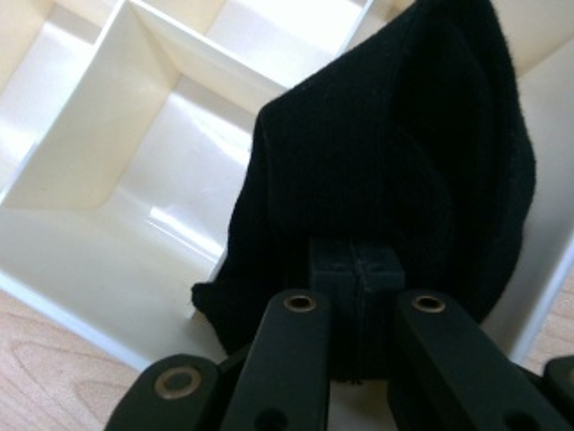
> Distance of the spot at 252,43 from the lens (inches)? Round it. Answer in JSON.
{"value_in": 6}
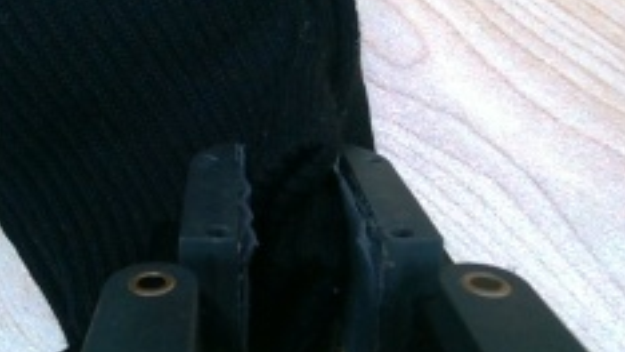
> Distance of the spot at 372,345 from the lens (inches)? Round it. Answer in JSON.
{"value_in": 3}
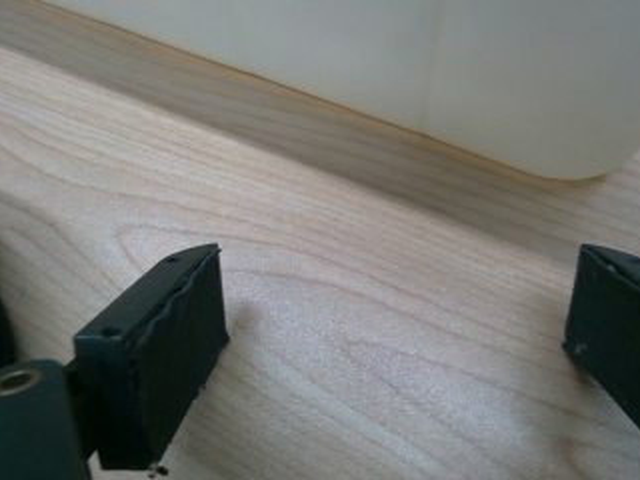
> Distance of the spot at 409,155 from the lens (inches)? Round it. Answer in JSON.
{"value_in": 5}
